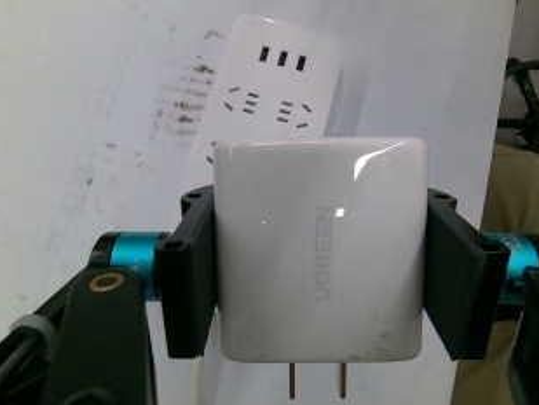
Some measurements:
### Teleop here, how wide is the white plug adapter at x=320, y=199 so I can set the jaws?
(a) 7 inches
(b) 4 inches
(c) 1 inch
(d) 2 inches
(d) 2 inches

